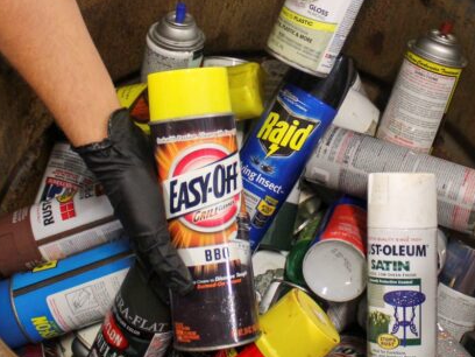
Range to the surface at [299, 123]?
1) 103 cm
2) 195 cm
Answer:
1) 103 cm
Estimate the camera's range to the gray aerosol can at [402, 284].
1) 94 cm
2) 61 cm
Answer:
1) 94 cm
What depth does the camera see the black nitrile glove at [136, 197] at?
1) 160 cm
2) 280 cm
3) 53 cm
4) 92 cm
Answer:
4) 92 cm
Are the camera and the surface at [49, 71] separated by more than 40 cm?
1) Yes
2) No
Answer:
1) Yes
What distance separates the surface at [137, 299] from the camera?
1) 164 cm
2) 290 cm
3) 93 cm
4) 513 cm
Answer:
3) 93 cm
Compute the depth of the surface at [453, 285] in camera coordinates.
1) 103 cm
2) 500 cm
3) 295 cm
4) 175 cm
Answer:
1) 103 cm
